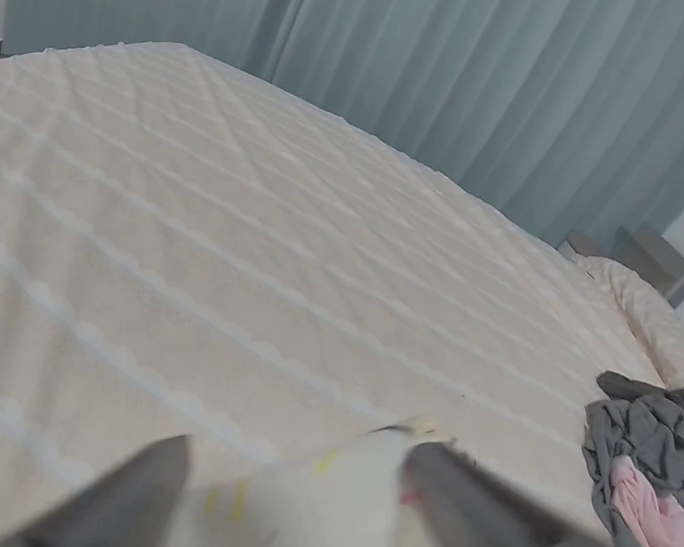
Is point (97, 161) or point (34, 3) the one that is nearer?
point (97, 161)

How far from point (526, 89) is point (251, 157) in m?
1.07

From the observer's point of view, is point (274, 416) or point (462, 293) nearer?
point (274, 416)

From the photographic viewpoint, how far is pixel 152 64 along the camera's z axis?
2.263 feet

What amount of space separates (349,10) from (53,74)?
0.97m

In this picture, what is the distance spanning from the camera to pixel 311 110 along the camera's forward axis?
3.019 ft

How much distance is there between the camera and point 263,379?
0.26m

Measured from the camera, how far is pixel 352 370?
311 mm

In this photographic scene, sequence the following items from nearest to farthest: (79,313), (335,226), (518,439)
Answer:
1. (79,313)
2. (518,439)
3. (335,226)

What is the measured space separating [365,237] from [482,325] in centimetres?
20.4

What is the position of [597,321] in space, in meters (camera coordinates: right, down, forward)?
(0.600, 0.114, 0.746)

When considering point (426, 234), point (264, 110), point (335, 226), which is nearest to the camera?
point (335, 226)

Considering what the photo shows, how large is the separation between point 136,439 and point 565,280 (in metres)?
0.96

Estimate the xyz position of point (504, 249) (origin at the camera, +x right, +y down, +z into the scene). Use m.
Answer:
(0.366, -0.051, 0.774)

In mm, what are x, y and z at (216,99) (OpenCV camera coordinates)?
(-257, -366, 666)

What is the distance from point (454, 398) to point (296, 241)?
0.24 metres

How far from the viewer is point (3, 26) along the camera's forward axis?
3.697 ft

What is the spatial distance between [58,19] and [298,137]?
1.60 m

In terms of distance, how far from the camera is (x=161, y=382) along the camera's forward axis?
0.21 meters

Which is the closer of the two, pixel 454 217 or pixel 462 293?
pixel 462 293

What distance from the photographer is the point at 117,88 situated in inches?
20.22

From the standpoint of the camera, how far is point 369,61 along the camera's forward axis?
1.13 meters

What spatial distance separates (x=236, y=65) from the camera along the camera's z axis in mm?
1163
